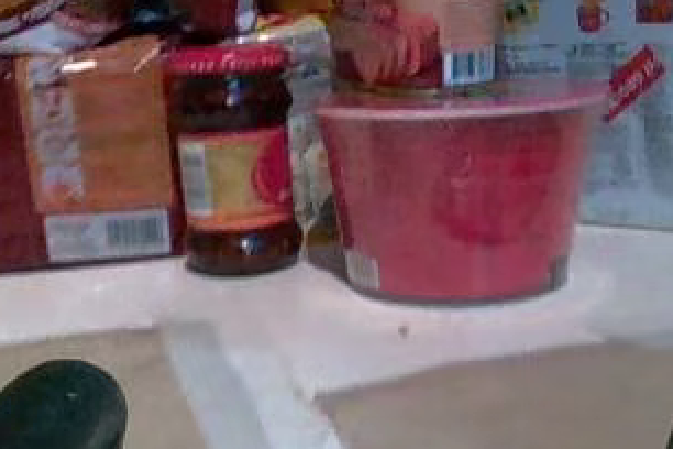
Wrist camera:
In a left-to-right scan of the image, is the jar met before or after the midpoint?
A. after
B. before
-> B
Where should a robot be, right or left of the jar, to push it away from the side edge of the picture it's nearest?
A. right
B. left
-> B
